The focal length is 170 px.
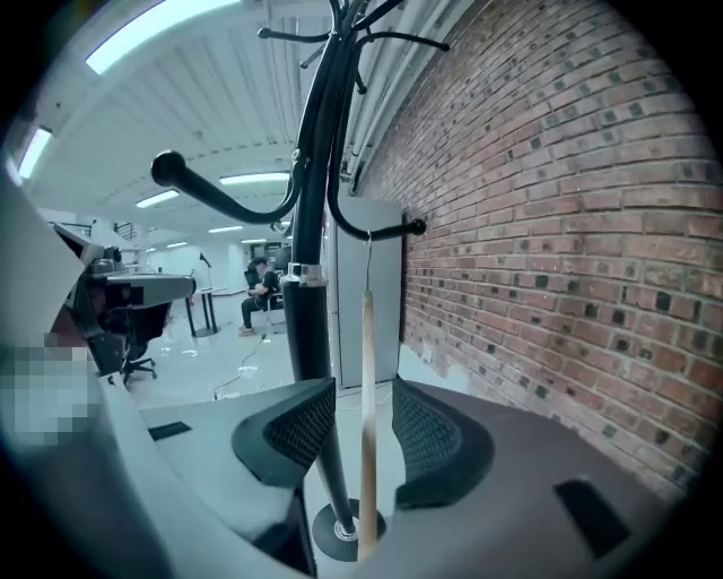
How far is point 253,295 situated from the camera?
2377mm

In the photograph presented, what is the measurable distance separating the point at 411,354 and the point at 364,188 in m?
2.44

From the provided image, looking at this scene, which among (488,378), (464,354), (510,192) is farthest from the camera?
(464,354)

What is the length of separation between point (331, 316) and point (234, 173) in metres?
2.82

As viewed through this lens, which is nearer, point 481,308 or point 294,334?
point 294,334

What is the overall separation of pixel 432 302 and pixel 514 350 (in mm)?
564

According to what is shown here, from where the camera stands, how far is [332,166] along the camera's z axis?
0.526ft

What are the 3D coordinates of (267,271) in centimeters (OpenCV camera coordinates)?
(-146.5, -32.6, 240.2)

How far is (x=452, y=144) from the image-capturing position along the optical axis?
0.67m

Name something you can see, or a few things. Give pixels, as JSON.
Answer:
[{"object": "pale wooden clothes hanger", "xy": [367, 429]}]

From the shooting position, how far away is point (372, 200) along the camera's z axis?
1149mm

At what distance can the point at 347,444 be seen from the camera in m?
0.81

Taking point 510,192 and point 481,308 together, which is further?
point 481,308

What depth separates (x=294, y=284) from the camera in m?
0.17

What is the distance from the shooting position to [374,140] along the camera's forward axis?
66.00 inches

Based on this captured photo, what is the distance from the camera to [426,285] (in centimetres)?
107.5

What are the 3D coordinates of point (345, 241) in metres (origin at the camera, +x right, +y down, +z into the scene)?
(-0.122, -0.355, 1.135)

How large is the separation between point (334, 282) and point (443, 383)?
0.95 m
